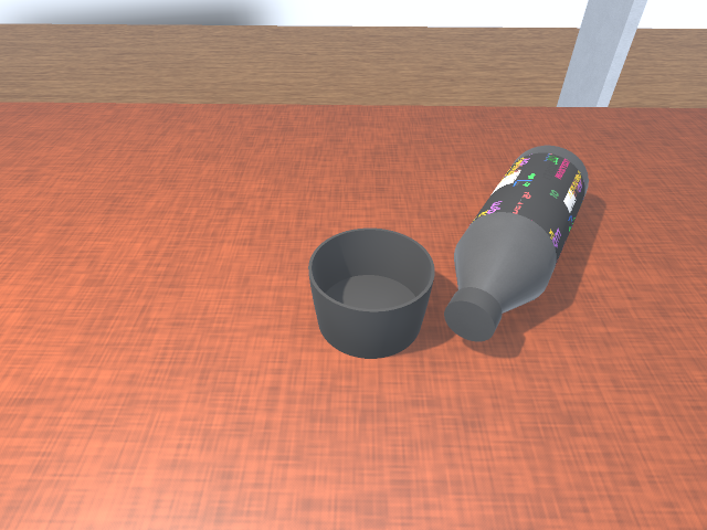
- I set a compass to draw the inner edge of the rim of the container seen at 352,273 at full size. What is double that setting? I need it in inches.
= 2.8
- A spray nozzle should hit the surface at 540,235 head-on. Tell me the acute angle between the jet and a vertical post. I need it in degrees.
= 34
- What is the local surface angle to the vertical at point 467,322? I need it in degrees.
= 0
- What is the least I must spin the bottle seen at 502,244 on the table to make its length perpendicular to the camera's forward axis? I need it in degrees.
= 59
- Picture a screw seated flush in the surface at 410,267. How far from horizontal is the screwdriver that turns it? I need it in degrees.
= 4
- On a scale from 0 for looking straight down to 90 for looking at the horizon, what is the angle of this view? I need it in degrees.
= 49
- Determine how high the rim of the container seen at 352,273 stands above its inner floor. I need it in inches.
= 1.5
